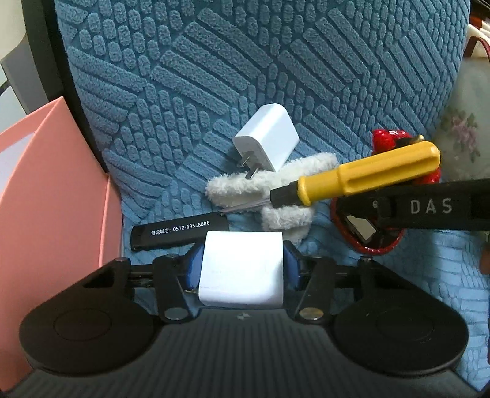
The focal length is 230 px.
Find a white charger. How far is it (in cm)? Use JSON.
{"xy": [266, 141], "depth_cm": 16.0}
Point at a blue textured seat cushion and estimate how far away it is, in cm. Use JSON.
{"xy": [169, 78], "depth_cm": 12.9}
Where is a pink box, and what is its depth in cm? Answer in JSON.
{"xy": [62, 217], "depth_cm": 10.5}
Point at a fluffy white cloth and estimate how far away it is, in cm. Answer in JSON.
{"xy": [227, 191], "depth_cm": 17.5}
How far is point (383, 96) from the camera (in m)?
0.171
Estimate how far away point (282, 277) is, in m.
0.123
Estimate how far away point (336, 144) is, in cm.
20.6
